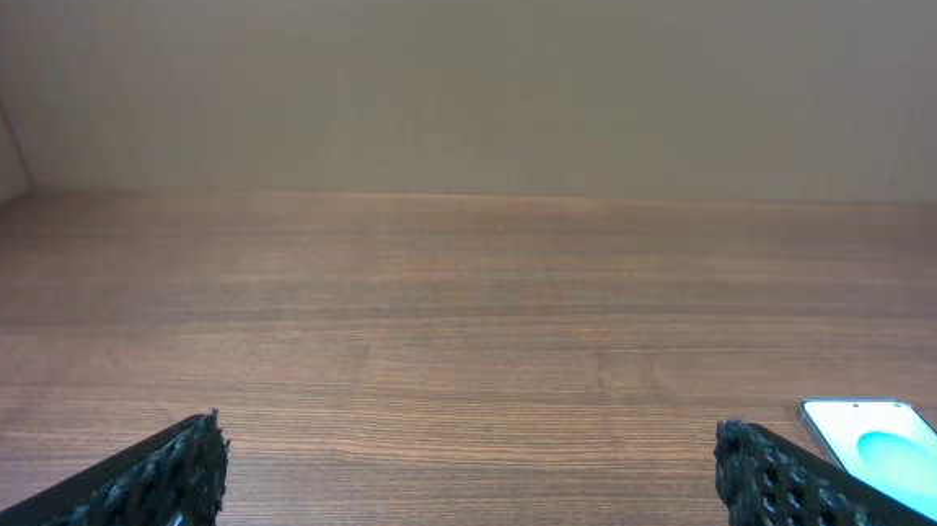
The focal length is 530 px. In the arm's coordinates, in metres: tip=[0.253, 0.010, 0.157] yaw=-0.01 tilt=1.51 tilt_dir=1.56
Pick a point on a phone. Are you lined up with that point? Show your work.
Phone: at (874, 435)
Where the gripper would land if lowered vertically: below the picture
Error right in the picture ≈ 0.235 m
Error up in the picture ≈ 0.151 m
Picture right, in the arm's axes = (cos(yaw), sin(yaw)) = (cos(-0.01), sin(-0.01)) = (1.000, -0.010)
Picture up, in the arm's axes = (-sin(yaw), cos(yaw)) = (0.010, 1.000)
Move = error right · picture right + error up · picture up = 0.235 · (1.000, -0.010) + 0.151 · (0.010, 1.000) = (0.237, 0.149) m
Goal = tip + move = (0.253, 0.010) + (0.237, 0.149) = (0.490, 0.159) m
Distance to move = √(0.237² + 0.149²) = 0.280 m
Lined up (within 0.02 m)? 0.280 ≥ 0.02, so no
